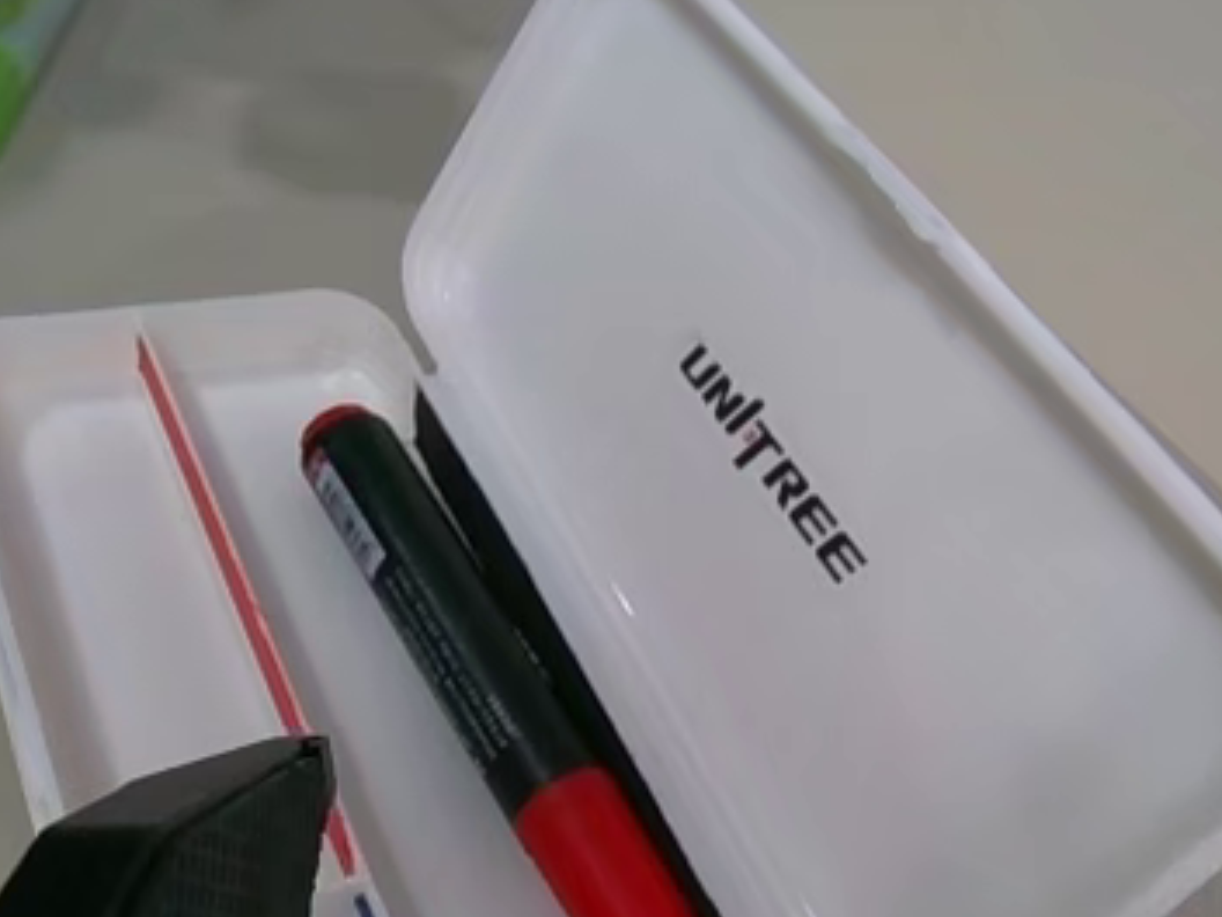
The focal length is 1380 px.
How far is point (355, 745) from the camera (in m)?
0.223
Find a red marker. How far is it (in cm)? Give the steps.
Position in the image: (578, 828)
Opposite edges: (453, 721), (537, 672)
Size in pixels = √((537 − 453)² + (721 − 672)²) = 97 px
Physical size ≈ 1.5 cm
Distance from the camera = focal length × physical size ÷ size in pixels = 1380 × 1.5 ÷ 97 = 21.3 cm
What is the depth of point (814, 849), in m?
0.202
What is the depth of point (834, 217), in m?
0.199
